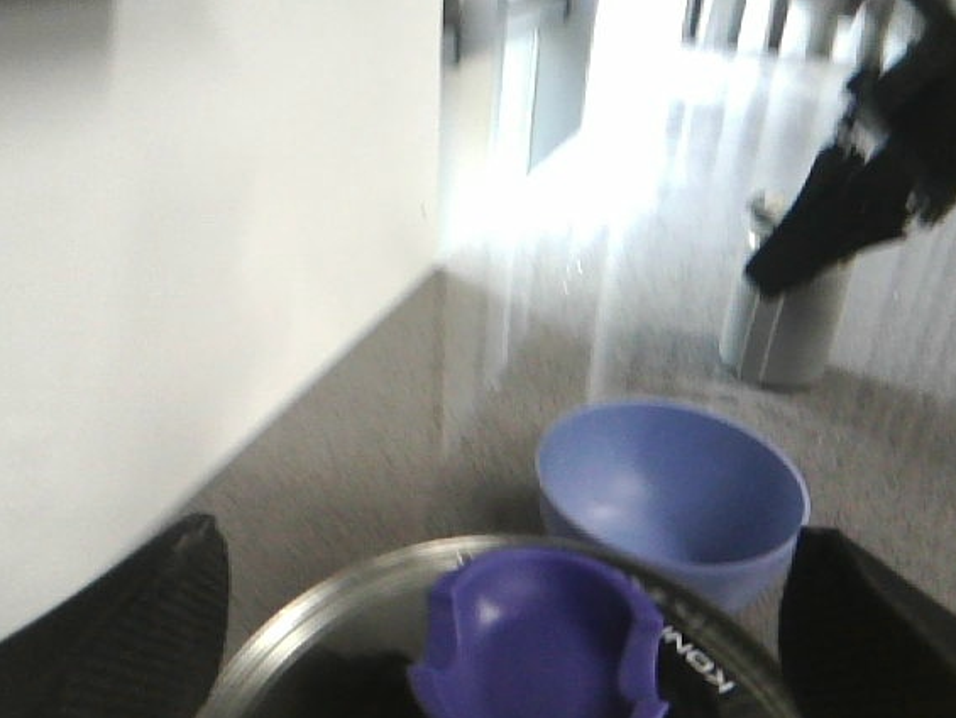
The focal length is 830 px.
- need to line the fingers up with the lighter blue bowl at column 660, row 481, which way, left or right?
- My answer: right.
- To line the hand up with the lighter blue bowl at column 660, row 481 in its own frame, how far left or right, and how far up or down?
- Shift 0.099 m to the right and 0.197 m down.
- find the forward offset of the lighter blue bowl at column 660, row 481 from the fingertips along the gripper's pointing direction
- 0.367 m ahead.
